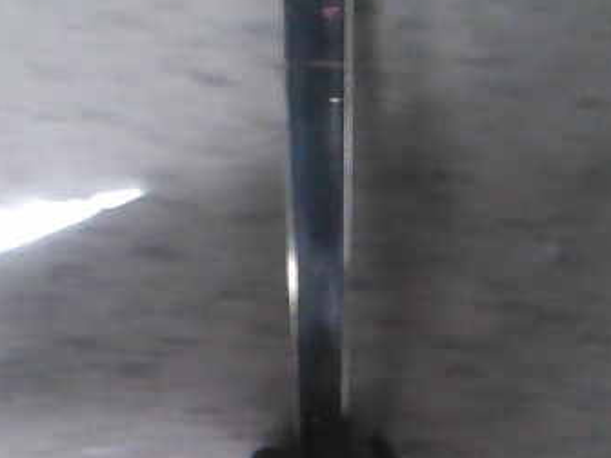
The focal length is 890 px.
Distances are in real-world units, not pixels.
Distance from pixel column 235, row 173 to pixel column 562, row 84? approximately 4.1 cm
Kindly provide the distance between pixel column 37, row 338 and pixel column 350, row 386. approximately 4.1 cm
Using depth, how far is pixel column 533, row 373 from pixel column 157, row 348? approximately 5.1 cm
